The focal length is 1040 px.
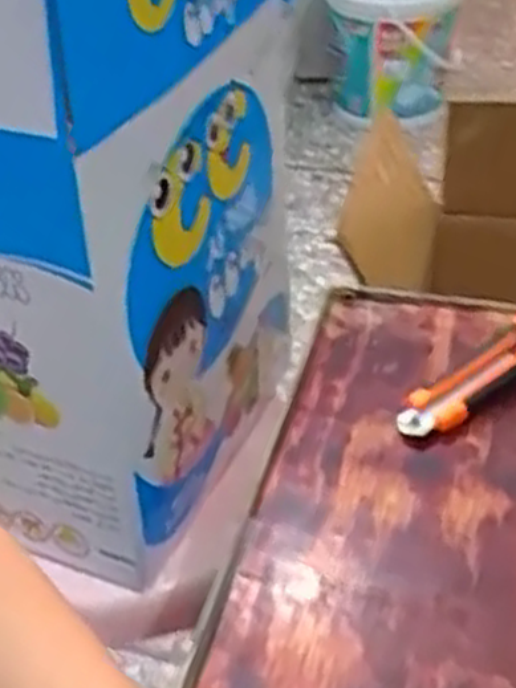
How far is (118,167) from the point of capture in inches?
25.51

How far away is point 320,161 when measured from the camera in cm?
219.0

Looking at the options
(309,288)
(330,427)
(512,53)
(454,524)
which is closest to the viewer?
(454,524)

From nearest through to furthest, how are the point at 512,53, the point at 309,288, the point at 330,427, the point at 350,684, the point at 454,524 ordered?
the point at 350,684, the point at 454,524, the point at 330,427, the point at 309,288, the point at 512,53

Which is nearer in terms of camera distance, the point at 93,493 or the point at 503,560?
the point at 503,560

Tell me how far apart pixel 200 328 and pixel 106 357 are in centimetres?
12.2

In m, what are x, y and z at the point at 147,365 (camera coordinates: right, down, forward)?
(-0.075, 0.014, 0.712)

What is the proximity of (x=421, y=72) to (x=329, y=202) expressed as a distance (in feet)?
1.21

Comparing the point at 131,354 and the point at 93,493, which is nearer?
the point at 131,354

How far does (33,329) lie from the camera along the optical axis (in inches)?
26.63

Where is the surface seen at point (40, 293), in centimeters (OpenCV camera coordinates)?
(-13.8, -3.2, 65.4)

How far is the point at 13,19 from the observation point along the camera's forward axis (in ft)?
1.80

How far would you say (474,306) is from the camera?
2.353 feet

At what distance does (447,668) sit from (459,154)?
61.8 centimetres

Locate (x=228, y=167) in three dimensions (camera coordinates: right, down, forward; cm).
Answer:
(-2.1, -12.9, 75.5)

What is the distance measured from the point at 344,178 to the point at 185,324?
1.46 m

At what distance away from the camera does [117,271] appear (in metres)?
0.65

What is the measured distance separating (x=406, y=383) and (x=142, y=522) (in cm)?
22.5

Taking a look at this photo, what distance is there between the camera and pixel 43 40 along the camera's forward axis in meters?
0.55

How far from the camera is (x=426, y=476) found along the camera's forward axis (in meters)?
0.61

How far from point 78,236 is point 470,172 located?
52.0 cm

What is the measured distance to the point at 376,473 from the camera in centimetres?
61.2

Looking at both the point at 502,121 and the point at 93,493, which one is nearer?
the point at 93,493
